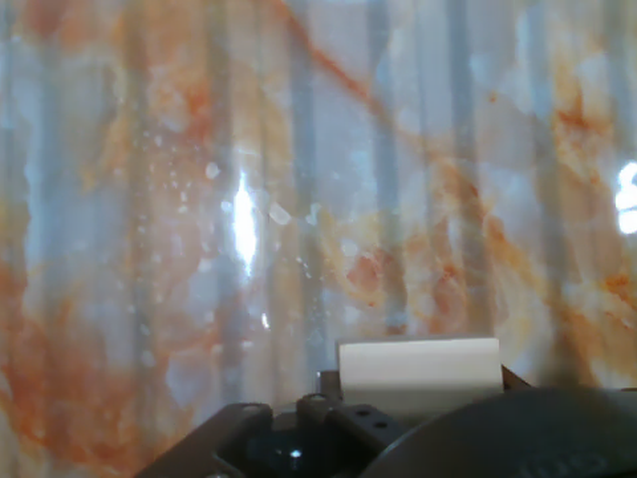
Checking: how far is point 39,429 from point 520,361?
[1] 25.6 cm [2] 12.6 cm [3] 52.2 cm
1
Is distance camera to point 573,303 smaller than 40 cm?
[1] Yes [2] No
1
What distance separates point 356,146 from the camera?
[1] 33.4 cm [2] 65.7 cm
1
